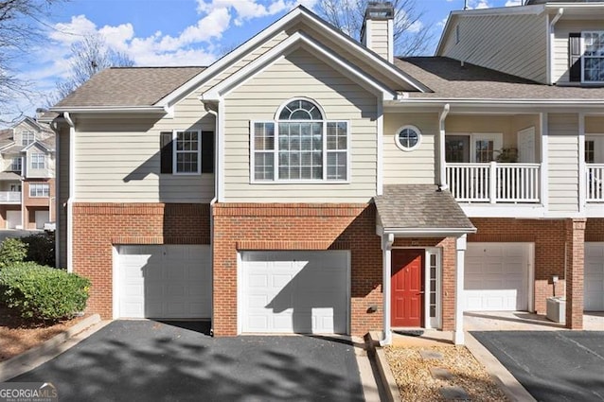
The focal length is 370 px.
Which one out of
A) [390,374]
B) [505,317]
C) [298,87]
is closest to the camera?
[390,374]

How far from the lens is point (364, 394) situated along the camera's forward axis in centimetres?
644

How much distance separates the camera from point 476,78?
11408 mm

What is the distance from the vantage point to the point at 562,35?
1069 centimetres

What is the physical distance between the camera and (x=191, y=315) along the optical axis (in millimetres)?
10177

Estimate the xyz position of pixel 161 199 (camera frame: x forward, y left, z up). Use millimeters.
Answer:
(9985, 3755, 52)

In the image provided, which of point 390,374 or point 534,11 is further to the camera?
point 534,11

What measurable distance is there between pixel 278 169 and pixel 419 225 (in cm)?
345

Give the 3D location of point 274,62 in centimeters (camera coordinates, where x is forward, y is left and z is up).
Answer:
(882, 66, 327)

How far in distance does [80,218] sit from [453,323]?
9.82 meters

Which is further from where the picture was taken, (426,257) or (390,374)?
(426,257)

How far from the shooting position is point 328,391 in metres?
6.54

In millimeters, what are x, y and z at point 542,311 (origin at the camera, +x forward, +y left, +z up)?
(10722, -6915, -3177)

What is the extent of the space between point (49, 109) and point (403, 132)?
9096mm

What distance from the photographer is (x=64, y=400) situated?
20.2 feet

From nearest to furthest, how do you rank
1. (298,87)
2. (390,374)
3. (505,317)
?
(390,374)
(298,87)
(505,317)

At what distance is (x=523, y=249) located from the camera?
11.0 meters

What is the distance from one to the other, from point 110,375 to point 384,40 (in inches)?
420

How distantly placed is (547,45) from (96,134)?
12947 millimetres

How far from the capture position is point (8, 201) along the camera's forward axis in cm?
3816

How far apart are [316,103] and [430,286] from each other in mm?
5361

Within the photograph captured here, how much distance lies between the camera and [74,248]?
32.8 feet

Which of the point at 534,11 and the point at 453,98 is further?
the point at 534,11
